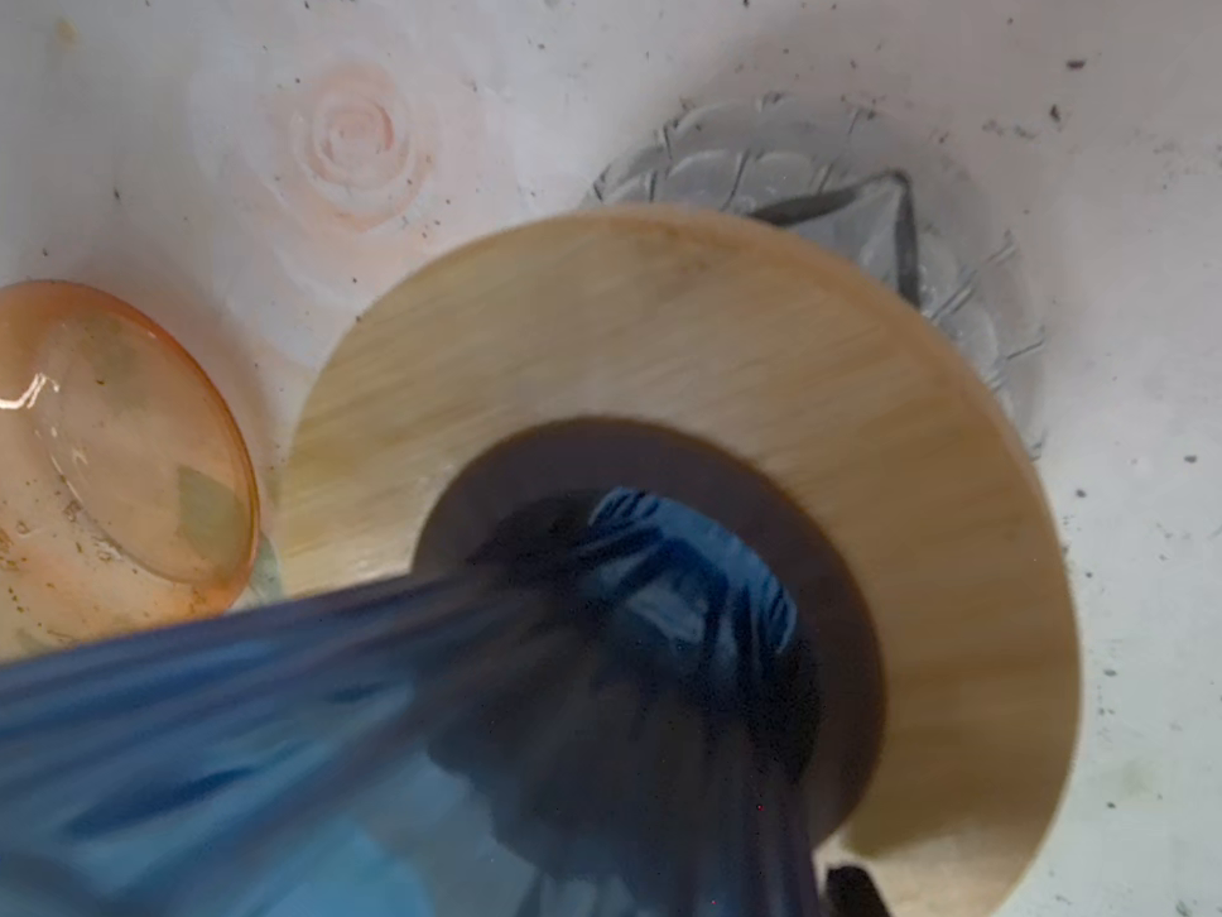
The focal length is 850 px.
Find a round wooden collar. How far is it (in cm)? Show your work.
Location: (670, 351)
Edges: (369, 310), (1078, 721)
Apparent size = sqrt((1078 - 369)**2 + (721 - 310)**2) = 820 px
Physical size ~ 8.7 cm
Depth = focal length * physical size / apparent size = 850 * 8.7 / 820 = 9.0 cm
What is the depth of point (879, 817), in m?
0.095
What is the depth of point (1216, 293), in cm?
17.2
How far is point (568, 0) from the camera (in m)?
0.187
